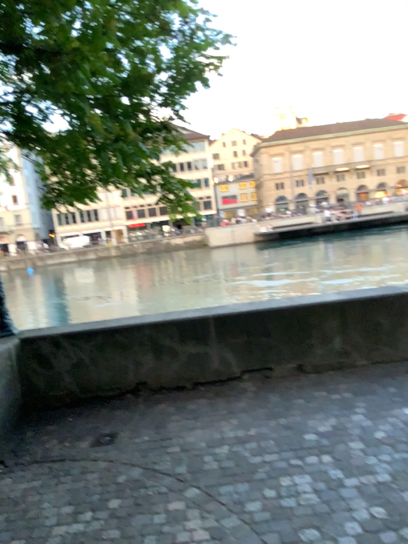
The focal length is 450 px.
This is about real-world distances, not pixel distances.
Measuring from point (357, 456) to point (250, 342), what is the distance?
5.65ft

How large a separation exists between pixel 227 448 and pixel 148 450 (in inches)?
23.8

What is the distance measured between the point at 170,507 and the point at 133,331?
206cm

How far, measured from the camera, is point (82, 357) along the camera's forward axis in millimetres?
4488

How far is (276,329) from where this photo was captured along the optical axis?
439 centimetres

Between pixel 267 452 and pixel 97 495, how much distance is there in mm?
1139

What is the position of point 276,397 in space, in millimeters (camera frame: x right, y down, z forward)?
(654, 1174, 4012)

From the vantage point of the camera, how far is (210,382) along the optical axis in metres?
4.49

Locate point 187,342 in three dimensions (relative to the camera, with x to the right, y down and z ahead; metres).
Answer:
(-0.16, 0.75, 4.44)

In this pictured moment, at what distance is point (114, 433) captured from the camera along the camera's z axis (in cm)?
376

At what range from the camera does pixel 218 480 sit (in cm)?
280

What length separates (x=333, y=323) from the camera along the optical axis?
4363 millimetres

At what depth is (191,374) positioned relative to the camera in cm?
448

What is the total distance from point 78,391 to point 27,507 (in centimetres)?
177

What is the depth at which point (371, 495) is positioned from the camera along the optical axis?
2.43 meters

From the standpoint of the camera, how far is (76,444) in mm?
3674

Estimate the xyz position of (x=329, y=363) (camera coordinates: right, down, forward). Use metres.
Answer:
(1.24, 0.96, 4.41)
